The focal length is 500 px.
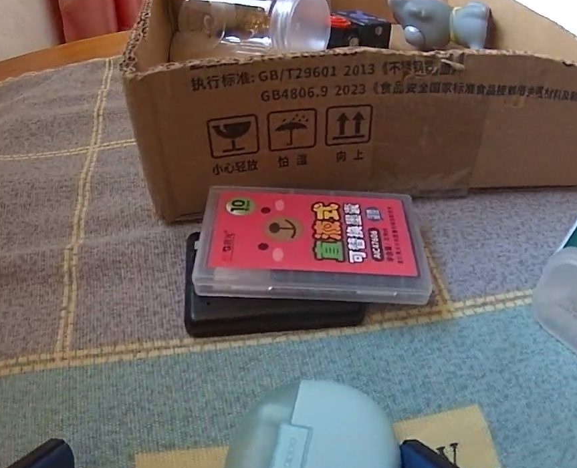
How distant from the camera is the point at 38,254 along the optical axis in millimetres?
207

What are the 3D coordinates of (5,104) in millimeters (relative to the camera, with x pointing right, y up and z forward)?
(-203, 105, 319)

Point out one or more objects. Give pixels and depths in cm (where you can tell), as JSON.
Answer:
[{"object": "grey animal figurine", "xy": [436, 20], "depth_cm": 33.3}, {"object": "dark cube", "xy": [356, 31], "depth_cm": 32.4}, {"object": "black flat case", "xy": [273, 316], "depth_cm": 18.2}, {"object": "clear jar", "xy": [259, 18]}]

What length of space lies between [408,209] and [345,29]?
17.1 cm

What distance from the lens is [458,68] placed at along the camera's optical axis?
0.19 metres

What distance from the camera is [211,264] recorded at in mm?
181

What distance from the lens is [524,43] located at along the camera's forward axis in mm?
307

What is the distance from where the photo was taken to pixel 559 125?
0.22 m

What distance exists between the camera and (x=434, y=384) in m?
0.17

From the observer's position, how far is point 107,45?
0.42m

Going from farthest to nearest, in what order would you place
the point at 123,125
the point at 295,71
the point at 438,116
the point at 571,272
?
the point at 123,125 > the point at 438,116 > the point at 295,71 > the point at 571,272

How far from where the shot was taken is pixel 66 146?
283 millimetres

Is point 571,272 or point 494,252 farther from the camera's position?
point 494,252

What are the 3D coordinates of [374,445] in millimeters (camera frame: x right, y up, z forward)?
(25, -58, 129)

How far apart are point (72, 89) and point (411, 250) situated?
27.7 cm

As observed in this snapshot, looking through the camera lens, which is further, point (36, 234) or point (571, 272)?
point (36, 234)

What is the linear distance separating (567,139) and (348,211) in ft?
0.44

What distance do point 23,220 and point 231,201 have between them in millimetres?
112
